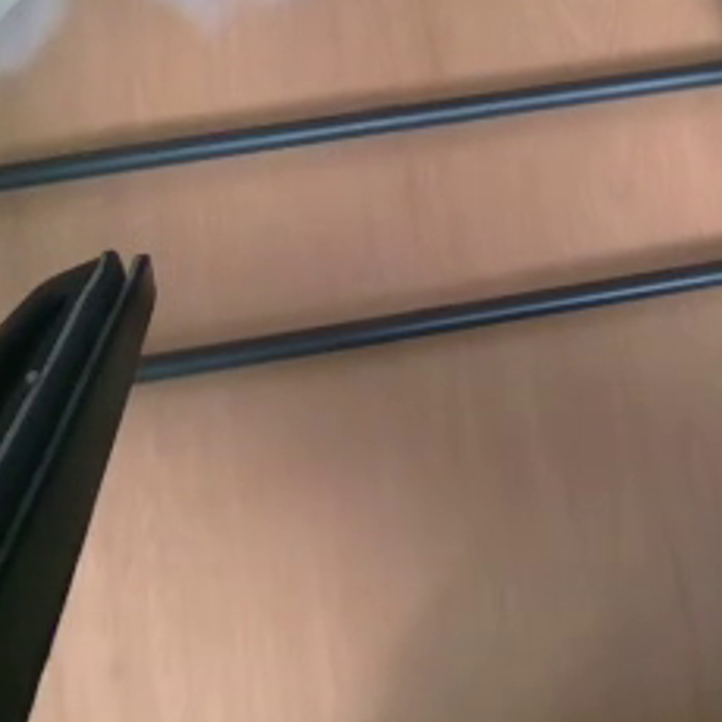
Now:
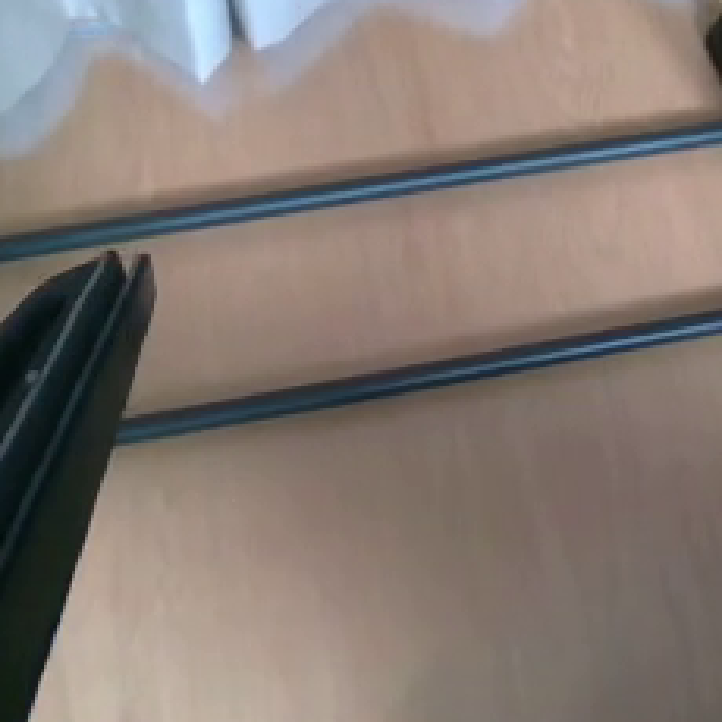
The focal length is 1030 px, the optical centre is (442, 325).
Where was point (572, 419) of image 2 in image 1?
[578, 368]
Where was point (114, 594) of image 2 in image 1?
[105, 539]
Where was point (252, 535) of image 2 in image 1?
[246, 481]
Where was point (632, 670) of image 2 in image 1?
[631, 625]
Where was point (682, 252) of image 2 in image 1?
[697, 196]
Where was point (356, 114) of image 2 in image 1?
[359, 40]
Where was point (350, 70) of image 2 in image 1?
out of view
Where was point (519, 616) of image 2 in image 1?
[518, 569]
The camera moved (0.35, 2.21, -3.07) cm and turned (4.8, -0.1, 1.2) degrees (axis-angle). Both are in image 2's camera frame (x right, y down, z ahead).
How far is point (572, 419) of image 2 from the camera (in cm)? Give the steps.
Same point in image 1: (578, 368)
Lens distortion: small
Without the rotation = (578, 368) rotated by (-4.8, 0.1, -1.2) degrees = (583, 452)
Disparity in y = 452 - 419 = 33 px
Pixels from centre = 452 - 325 = 127 px
Depth = (focal length * move down - pixels from centre * move ahead) / disparity = (1030 * 2.21 - 127 * (-3.07)) / 33 = (2276.3 - (-389.89)) / 33 = 2666.19 / 33 = 80.8 cm
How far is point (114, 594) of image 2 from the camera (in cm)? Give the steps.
Same point in image 1: (105, 539)
Lens distortion: small
Without the rotation = (105, 539) rotated by (-4.8, 0.1, -1.2) degrees = (105, 638)
Disparity in y = 638 - 594 = 44 px
Pixels from centre = 638 - 325 = 313 px
Depth = (focal length * move down - pixels from centre * move ahead) / disparity = (1030 * 2.21 - 313 * (-3.07)) / 44 = (2276.3 - (-960.91)) / 44 = 3237.21 / 44 = 73.6 cm
